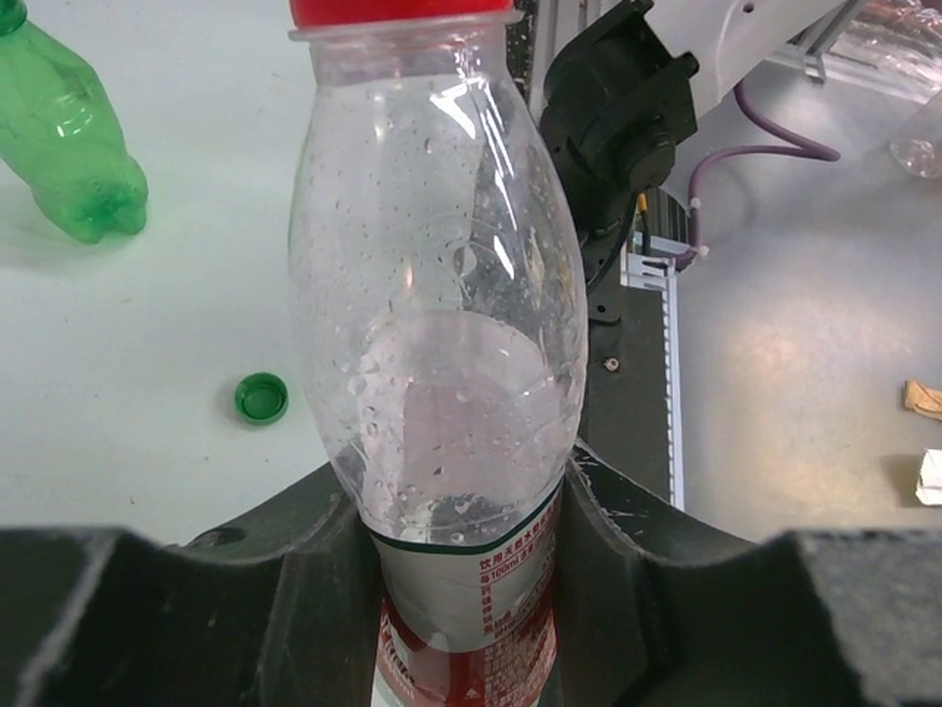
Wider than 0.017 m? I mean the green cap at (262,391). Return a boolean.
Answer: True
What's the range from the camera to the green bottle at (61,128)?
Answer: 0.288 m
Camera distance of the green cap at (262,391)?
Answer: 0.348 m
